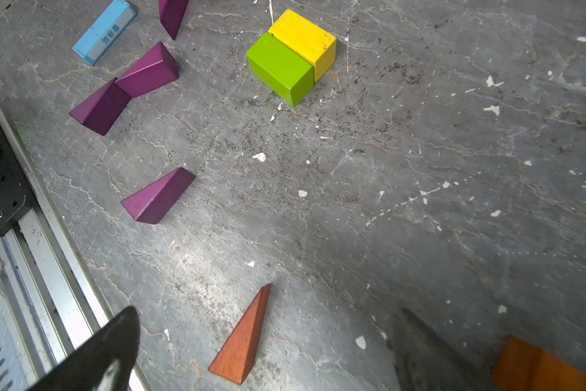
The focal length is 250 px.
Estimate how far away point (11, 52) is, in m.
0.36
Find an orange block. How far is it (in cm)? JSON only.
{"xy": [540, 374], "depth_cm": 13.9}
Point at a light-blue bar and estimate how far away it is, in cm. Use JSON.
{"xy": [104, 31], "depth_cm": 31.3}
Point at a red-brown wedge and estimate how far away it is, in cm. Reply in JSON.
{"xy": [244, 339], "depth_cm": 17.5}
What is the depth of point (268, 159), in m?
0.24
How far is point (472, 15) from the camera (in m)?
0.23
